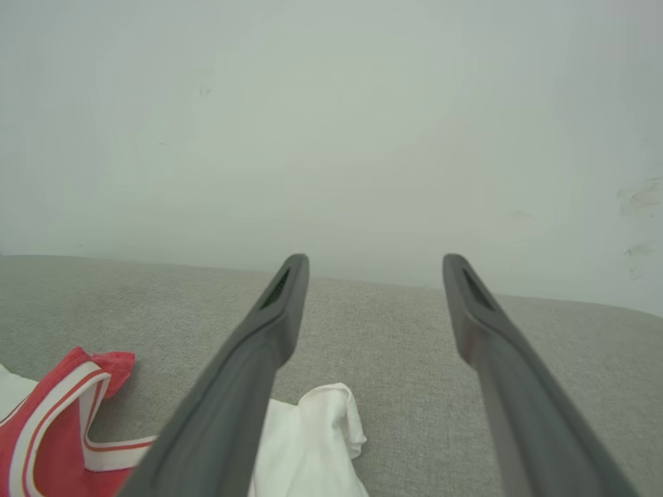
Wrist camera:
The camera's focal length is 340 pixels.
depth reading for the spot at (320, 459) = 205 mm
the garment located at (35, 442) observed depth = 198 mm
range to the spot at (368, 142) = 556 mm
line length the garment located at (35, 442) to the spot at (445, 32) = 607 mm
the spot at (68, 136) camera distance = 700 mm
